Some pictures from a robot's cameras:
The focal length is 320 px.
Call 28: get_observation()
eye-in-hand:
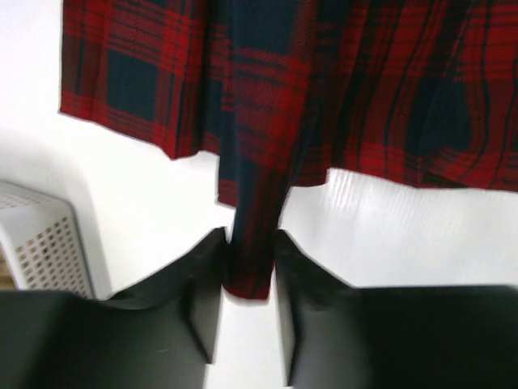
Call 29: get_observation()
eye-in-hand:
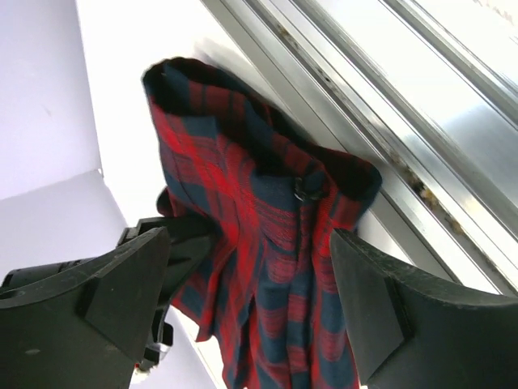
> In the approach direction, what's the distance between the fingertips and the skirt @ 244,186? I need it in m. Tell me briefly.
Around 0.043 meters forward.
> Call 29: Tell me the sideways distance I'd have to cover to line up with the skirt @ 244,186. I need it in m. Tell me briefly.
For the skirt @ 244,186: 0.004 meters to the left.
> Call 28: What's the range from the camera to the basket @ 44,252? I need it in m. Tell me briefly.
Estimated at 0.380 meters.
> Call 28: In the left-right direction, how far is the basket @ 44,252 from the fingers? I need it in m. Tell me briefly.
Roughly 0.256 meters to the left for the basket @ 44,252.
